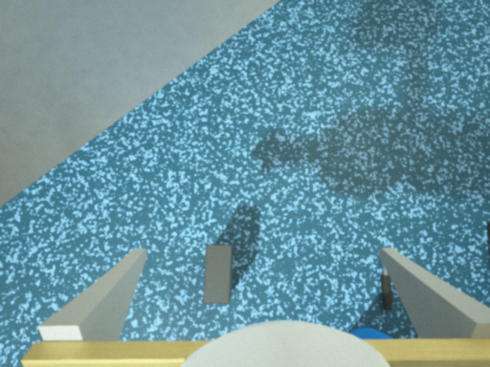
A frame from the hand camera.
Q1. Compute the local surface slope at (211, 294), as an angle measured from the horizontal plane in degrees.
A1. 0 degrees.

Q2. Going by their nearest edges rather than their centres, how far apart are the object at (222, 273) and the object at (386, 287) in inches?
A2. 5.2 inches.

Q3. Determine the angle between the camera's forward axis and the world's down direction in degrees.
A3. 15 degrees.

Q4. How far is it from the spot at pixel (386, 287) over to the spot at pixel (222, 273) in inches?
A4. 5.9 inches.

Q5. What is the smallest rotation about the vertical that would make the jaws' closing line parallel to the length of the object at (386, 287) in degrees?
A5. 86 degrees.

